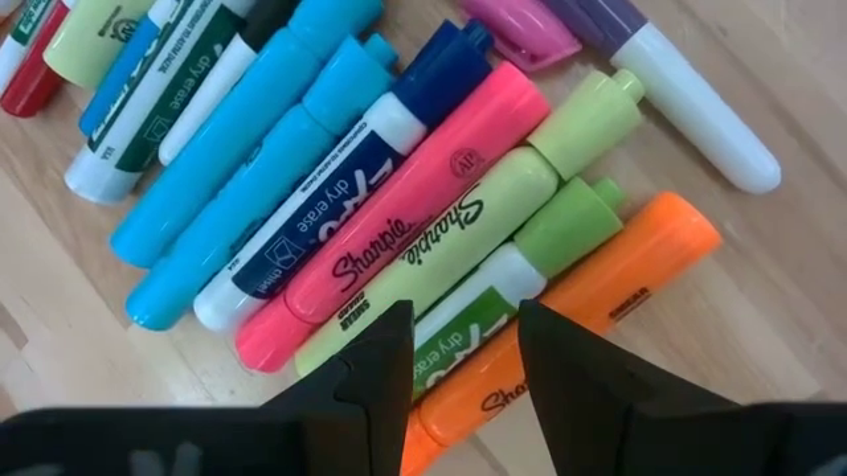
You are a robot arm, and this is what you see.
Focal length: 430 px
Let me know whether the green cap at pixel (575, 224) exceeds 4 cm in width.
no
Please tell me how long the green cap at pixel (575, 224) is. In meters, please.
My estimate is 0.03 m.
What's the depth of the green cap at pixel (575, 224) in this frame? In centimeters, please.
Roughly 11 cm.
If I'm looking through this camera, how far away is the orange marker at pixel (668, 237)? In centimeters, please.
I'd estimate 10 cm.
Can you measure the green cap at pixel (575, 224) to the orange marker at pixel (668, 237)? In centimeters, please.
That's roughly 2 cm.
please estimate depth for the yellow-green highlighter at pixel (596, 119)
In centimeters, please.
About 10 cm from the camera.
